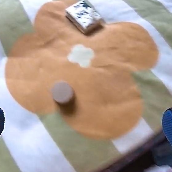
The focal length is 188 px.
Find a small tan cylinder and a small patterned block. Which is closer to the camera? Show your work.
Small tan cylinder: pixel (63, 95), depth ≈ 29.2 cm
Small patterned block: pixel (83, 16), depth ≈ 37.9 cm
Comparison: 29.2 < 37.9
Closer to the camera: small tan cylinder
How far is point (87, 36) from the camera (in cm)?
37.5
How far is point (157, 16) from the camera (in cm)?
39.7
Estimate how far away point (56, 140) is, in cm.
26.7
